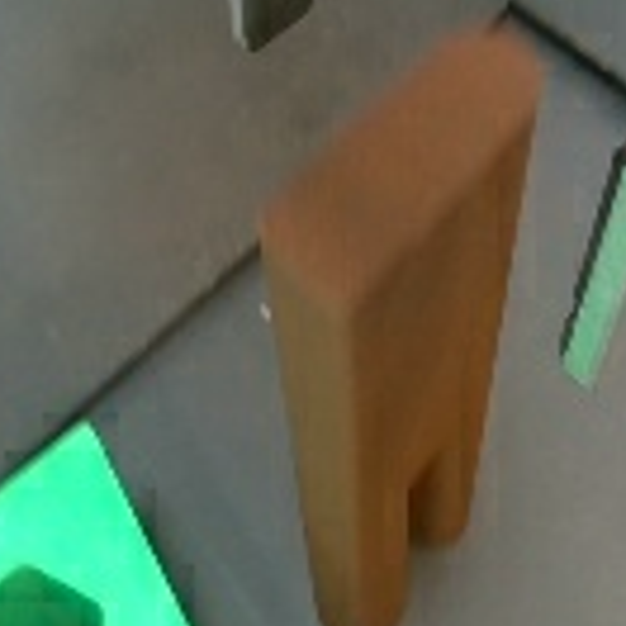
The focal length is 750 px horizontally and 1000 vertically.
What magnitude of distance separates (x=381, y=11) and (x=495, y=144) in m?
0.22

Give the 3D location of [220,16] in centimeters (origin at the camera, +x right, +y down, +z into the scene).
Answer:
(-3.7, -9.1, 30.7)

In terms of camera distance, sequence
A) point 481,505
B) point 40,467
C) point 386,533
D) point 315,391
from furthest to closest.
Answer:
1. point 481,505
2. point 40,467
3. point 386,533
4. point 315,391

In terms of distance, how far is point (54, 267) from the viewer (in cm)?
28.3

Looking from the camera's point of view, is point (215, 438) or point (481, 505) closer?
point (481, 505)

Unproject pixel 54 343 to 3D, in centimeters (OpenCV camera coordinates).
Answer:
(-9.5, 0.9, 28.4)

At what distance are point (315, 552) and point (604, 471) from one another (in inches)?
4.78

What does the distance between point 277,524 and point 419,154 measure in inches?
6.20

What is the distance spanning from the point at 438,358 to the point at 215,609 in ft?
0.43

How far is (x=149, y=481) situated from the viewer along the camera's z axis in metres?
0.28

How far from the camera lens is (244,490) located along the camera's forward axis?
0.908ft

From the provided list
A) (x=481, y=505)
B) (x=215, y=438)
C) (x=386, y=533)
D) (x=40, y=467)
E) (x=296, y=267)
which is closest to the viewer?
(x=296, y=267)

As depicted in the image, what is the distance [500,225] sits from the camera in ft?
0.51

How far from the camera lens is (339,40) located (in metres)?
0.33

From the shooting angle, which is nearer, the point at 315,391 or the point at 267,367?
the point at 315,391

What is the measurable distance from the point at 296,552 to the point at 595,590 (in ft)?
0.34

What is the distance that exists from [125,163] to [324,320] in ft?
0.61

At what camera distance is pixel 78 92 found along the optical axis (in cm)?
28.4

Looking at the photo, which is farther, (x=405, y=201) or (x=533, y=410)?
(x=533, y=410)

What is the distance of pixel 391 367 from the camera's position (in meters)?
0.15

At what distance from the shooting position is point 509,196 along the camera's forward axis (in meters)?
0.15

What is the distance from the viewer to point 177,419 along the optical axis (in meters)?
0.29

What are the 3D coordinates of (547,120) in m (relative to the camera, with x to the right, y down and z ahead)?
(0.114, -0.070, 0.350)
